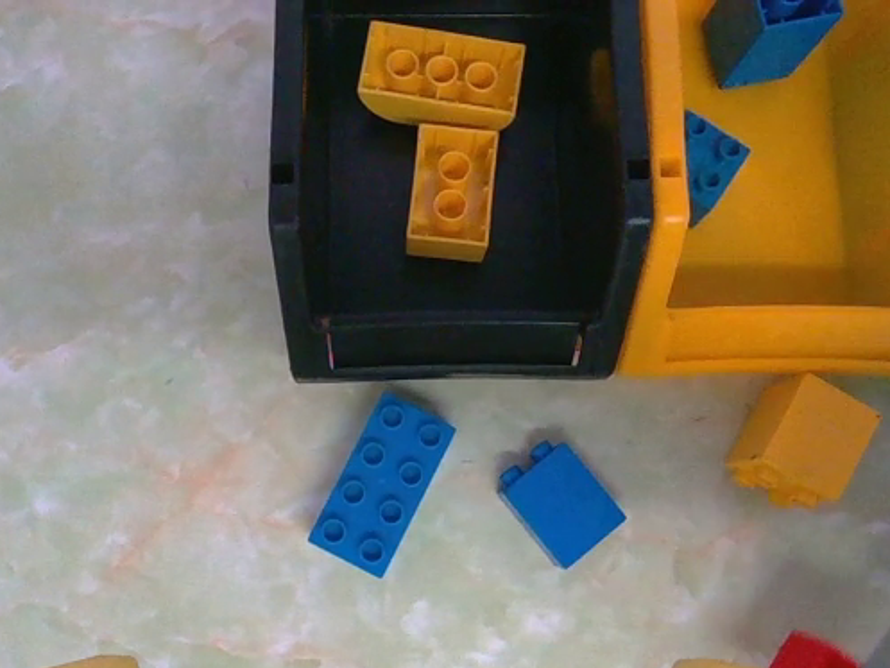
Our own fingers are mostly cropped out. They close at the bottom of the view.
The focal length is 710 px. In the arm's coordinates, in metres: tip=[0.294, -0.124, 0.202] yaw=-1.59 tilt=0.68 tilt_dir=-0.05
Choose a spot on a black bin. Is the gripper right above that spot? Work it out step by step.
Black bin: at (561, 224)
Going straight down, the gripper lands at: (393, 581)
Gap right in the picture: about 0.068 m
Gap up in the picture: about 0.146 m
Picture right, in the arm's axes = (cos(yaw), sin(yaw)) = (cos(-1.59), sin(-1.59)) = (-0.019, -1.000)
Picture up, in the arm's axes = (-sin(yaw), cos(yaw)) = (1.000, -0.019)
Move = gap right * picture right + gap up * picture up = 0.068 * (-0.019, -1.000) + 0.146 * (1.000, -0.019) = (0.145, -0.071) m
New position = tip + move = (0.294, -0.124) + (0.145, -0.071) = (0.439, -0.195) m
Length of the move = sqrt(0.145^2 + (-0.071)^2) = 0.161 m
Lined up (within 0.02 m)? 0.161 >= 0.02, so no
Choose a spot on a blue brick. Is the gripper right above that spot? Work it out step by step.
Blue brick: at (366, 518)
Going straight down, the gripper lands at: (393, 581)
Gap right in the picture: about -0.010 m
Gap up in the picture: about 0.024 m
Picture right, in the arm's axes = (cos(yaw), sin(yaw)) = (cos(-1.59), sin(-1.59)) = (-0.019, -1.000)
Picture up, in the arm's axes = (-sin(yaw), cos(yaw)) = (1.000, -0.019)
Move = gap right * picture right + gap up * picture up = -0.010 * (-0.019, -1.000) + 0.024 * (1.000, -0.019) = (0.024, 0.010) m
New position = tip + move = (0.294, -0.124) + (0.024, 0.010) = (0.318, -0.114) m
Length of the move = sqrt(0.024^2 + 0.010^2) = 0.026 m
Lined up (within 0.02 m)? 0.026 >= 0.02, so no
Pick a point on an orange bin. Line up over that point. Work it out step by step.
Orange bin: at (828, 264)
Going straight down, the gripper lands at: (393, 581)
Gap right in the picture: about 0.182 m
Gap up in the picture: about 0.133 m
Picture right, in the arm's axes = (cos(yaw), sin(yaw)) = (cos(-1.59), sin(-1.59)) = (-0.019, -1.000)
Picture up, in the arm's axes = (-sin(yaw), cos(yaw)) = (1.000, -0.019)
Move = gap right * picture right + gap up * picture up = 0.182 * (-0.019, -1.000) + 0.133 * (1.000, -0.019) = (0.130, -0.185) m
New position = tip + move = (0.294, -0.124) + (0.130, -0.185) = (0.424, -0.309) m
Length of the move = sqrt(0.130^2 + (-0.185)^2) = 0.226 m
Lined up already (within 0.02 m)? 0.226 >= 0.02, so no
